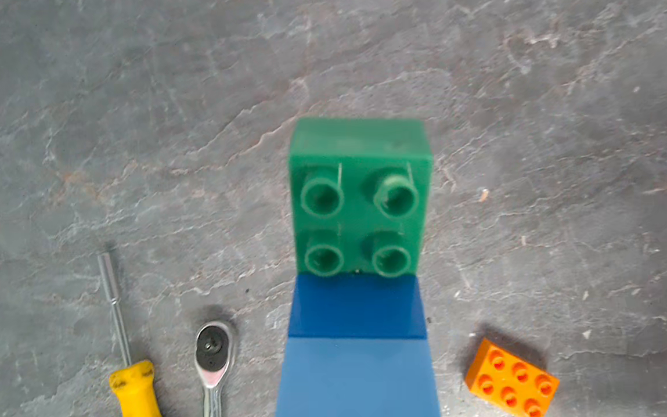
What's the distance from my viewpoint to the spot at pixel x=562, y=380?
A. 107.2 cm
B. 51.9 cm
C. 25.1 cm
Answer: C
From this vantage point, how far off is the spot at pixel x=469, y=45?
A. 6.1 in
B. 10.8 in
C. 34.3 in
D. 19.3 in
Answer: B
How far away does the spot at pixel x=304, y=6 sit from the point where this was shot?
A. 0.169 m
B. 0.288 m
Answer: B
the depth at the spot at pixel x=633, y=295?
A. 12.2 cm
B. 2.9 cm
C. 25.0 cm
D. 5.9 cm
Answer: C
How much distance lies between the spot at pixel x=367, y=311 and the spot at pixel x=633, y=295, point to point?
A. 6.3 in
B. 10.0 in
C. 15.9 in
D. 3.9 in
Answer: B
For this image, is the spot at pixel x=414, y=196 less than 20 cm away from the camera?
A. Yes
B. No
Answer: A
